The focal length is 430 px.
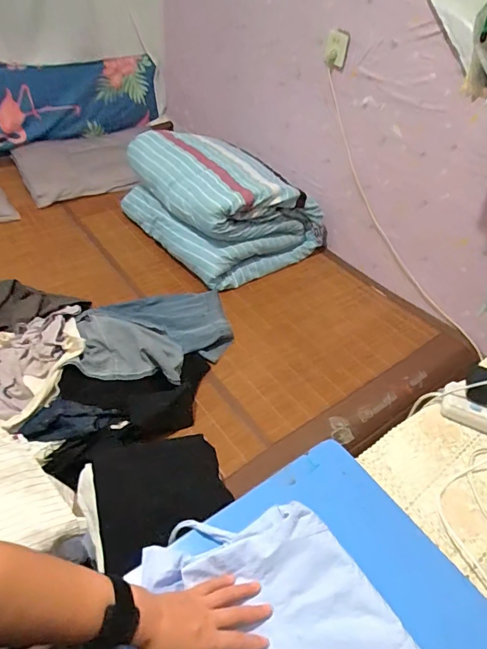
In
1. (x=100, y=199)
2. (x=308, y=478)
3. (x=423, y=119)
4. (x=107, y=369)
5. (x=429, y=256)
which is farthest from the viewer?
(x=100, y=199)

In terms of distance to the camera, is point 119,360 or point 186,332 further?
point 186,332

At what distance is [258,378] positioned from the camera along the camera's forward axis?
49.24 inches

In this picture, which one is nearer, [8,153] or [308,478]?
[308,478]

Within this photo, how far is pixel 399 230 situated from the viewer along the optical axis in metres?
1.502

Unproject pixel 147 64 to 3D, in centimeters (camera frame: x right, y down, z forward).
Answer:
(-45.3, -121.8, 203.1)

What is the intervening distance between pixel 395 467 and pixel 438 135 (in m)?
1.007

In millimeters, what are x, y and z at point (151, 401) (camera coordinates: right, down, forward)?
(-231, 196, 1093)

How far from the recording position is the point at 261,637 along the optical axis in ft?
1.641

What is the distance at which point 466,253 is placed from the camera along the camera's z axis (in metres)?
1.331

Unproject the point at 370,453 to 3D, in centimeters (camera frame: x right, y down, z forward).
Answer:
(21.4, 21.6, 72.6)

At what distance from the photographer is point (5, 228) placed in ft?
5.551

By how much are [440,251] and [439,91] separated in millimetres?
470

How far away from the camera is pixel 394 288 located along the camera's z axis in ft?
5.344

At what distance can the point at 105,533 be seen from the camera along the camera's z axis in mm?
850

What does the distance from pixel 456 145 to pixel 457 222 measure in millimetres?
226

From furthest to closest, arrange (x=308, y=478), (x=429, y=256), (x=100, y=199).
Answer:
(x=100, y=199), (x=429, y=256), (x=308, y=478)

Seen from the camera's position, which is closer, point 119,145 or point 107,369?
point 107,369

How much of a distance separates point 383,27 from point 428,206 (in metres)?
0.529

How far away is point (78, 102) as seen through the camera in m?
2.118

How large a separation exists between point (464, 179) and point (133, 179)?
139.2 centimetres

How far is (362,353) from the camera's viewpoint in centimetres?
135.5

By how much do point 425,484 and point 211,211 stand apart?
3.321 ft
